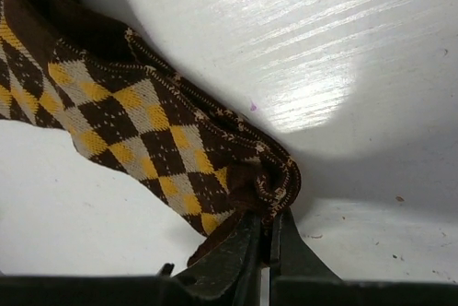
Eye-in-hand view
Q1. distance left right from fingers to the tan argyle sock at (66,67) in metres?
A1. 0.088 to the left

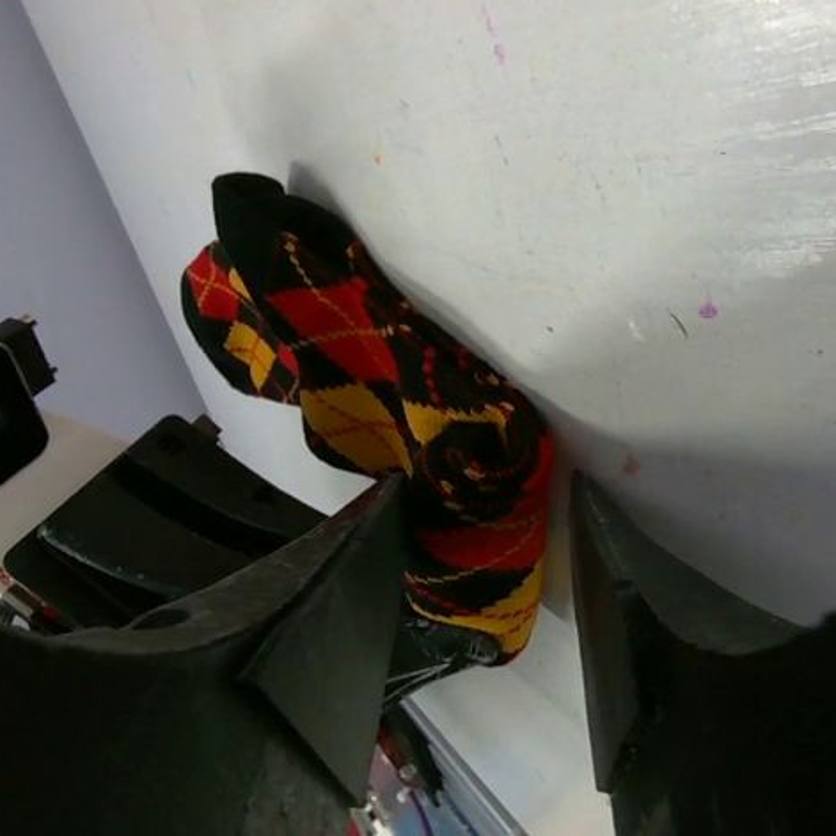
Q2. distance left right from fingers to the red-orange argyle sock at (291,311) in metres?
A2. 0.054 to the left

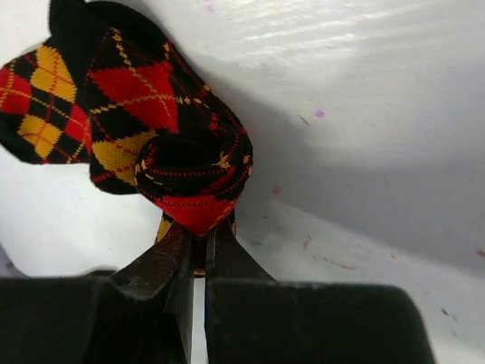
Q3. distance left right from fingers to the red-orange argyle sock at (106,97) in metres?
A3. 0.043 to the left

